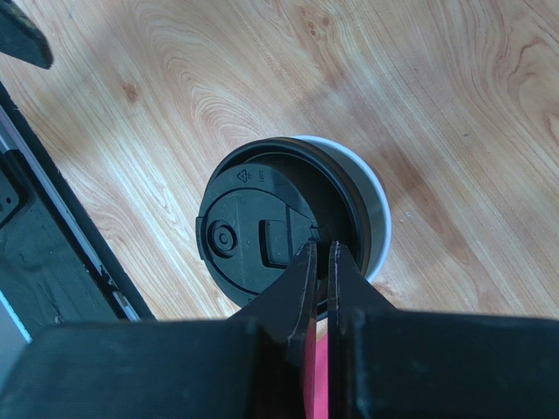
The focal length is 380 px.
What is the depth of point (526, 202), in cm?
24.2
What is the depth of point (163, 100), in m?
0.310
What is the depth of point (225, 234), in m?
0.171
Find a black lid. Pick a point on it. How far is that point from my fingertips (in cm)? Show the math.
Where the fingertips would meet: at (319, 251), depth ≈ 14.9 cm
Black lid: at (283, 199), depth ≈ 15.5 cm
Ahead = object depth - fingertip depth = 15.5 - 14.9 = 0.6 cm
Right of the fingertips ≈ -1.5 cm
Down from the fingertips ≈ -2.1 cm
Straight-line distance = √(ahead² + right² + down²) = √(0.6² + (-1.5)² + (-2.1)²) = 2.6 cm
